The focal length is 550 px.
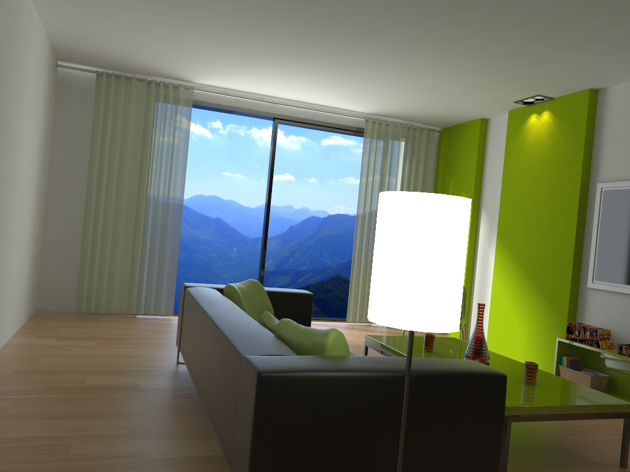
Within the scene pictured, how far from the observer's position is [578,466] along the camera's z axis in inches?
114

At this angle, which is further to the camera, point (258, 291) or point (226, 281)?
point (226, 281)

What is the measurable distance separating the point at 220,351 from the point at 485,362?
1559 mm

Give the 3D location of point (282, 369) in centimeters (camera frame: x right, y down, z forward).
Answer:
(-11, 45, 185)

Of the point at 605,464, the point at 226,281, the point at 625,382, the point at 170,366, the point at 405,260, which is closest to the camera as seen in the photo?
the point at 405,260

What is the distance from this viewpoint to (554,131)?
17.4 ft

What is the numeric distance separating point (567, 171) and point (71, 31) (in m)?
4.63

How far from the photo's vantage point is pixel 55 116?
5.76m

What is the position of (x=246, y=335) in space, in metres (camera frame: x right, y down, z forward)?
(-0.30, 0.43, 2.38)

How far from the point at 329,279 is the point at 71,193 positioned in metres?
7.81

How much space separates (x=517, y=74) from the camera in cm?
475

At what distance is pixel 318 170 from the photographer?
42.4ft

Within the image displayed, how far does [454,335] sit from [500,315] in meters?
0.88

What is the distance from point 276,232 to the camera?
12.9 meters

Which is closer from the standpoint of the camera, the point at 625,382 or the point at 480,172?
the point at 625,382

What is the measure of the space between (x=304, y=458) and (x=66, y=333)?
3.72 metres

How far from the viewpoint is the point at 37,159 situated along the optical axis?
197 inches

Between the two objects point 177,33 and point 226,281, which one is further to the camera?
point 226,281

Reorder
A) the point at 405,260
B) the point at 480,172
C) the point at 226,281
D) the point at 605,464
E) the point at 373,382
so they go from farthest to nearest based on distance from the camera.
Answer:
the point at 226,281
the point at 480,172
the point at 605,464
the point at 373,382
the point at 405,260

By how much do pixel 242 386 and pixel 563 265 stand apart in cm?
401

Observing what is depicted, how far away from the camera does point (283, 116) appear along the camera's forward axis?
259 inches

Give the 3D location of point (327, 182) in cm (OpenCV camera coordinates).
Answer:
(30, -127, 1292)

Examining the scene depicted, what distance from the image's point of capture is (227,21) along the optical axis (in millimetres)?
4146
